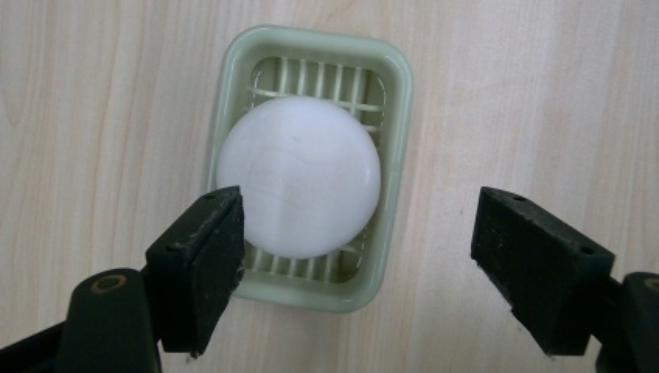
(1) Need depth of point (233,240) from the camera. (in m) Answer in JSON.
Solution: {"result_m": 0.088}
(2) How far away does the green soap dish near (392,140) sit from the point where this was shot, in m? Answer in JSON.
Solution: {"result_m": 0.146}
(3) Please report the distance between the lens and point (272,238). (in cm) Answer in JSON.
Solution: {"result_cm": 13.0}
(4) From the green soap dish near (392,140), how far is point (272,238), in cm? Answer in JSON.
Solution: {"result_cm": 6.5}
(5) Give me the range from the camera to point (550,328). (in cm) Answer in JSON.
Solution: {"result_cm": 7.0}
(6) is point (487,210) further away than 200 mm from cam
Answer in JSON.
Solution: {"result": false}
